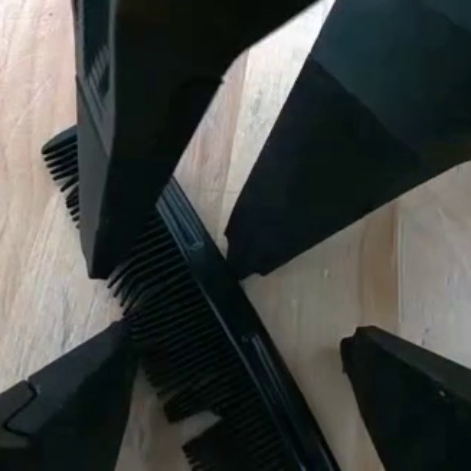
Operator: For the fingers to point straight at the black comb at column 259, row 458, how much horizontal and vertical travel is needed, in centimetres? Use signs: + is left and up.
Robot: (-0.5, -2.2)
